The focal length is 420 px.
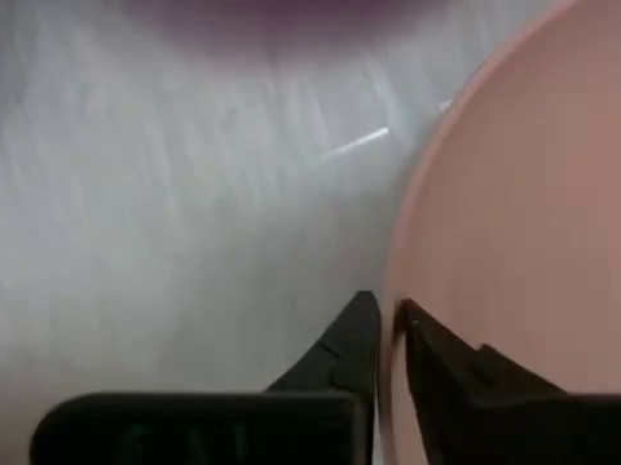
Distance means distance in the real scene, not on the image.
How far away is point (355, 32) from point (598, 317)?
4.42 inches

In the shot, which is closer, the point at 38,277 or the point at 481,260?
the point at 481,260

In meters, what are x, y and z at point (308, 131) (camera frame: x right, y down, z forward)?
(0.000, -0.031, 0.129)

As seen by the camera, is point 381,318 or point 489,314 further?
point 489,314

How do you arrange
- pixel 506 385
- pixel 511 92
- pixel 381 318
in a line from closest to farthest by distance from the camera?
pixel 506 385
pixel 381 318
pixel 511 92

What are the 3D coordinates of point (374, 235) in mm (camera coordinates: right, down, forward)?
(20, 1, 128)

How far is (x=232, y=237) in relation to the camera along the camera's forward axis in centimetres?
13.3

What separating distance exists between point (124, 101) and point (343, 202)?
0.075 metres

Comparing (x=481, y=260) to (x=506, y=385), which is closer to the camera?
(x=506, y=385)

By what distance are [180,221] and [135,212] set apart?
0.015 metres

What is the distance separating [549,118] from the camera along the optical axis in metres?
0.113

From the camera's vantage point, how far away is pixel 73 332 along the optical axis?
0.458 ft

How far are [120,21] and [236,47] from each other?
0.121 feet

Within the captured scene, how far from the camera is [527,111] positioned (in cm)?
11.2

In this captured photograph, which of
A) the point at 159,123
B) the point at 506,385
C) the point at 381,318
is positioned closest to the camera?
the point at 506,385

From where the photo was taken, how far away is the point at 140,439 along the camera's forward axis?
38mm

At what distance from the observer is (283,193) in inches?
5.13

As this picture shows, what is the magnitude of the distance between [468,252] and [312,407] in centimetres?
9.2

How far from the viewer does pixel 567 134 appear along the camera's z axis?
0.373ft

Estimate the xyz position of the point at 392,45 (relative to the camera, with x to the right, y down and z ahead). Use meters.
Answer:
(0.025, -0.056, 0.125)

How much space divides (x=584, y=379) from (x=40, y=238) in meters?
0.175

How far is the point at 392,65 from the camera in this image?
4.91 inches

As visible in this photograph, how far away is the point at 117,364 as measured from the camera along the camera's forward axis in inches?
5.45
